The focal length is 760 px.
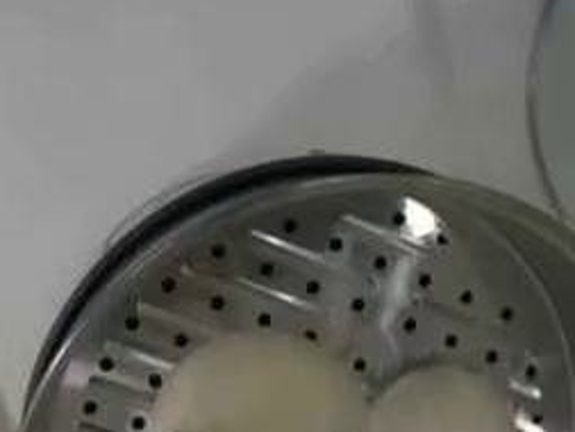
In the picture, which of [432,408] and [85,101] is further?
[85,101]

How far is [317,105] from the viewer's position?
51.2cm

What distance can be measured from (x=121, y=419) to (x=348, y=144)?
0.838ft

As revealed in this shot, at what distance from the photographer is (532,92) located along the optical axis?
0.56m

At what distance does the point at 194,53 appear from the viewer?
0.49 metres

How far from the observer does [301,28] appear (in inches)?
19.92

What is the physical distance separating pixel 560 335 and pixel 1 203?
1.094ft

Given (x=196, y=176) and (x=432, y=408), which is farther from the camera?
(x=196, y=176)

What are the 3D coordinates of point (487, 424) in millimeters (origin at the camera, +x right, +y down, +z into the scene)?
(94, 99, 358)

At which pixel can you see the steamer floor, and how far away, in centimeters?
(546, 335), 38.7 centimeters

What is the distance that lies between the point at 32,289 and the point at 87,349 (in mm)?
160

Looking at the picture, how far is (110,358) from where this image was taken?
13.23 inches

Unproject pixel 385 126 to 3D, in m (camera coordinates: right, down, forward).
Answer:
(0.065, -0.059, 0.525)

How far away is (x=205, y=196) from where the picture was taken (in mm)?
323

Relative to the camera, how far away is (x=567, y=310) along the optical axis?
37.4 centimetres

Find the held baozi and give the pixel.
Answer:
(262, 410)

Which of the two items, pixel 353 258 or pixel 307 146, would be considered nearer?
pixel 353 258

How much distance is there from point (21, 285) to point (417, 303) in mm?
255

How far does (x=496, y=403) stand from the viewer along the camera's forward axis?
36.7cm
